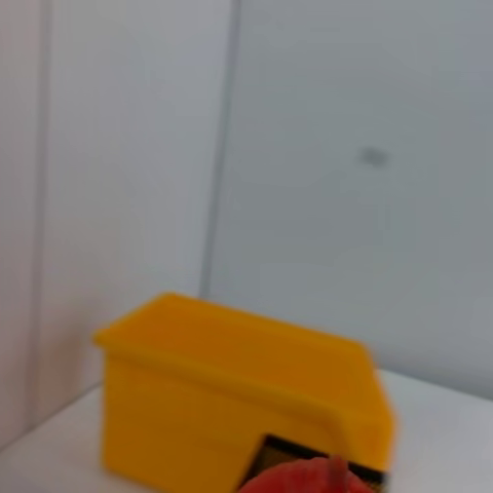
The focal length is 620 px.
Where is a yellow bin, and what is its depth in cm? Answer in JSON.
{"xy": [237, 406], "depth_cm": 43.1}
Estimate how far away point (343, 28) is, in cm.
77.4
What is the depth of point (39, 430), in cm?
55.0
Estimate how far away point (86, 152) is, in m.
0.55
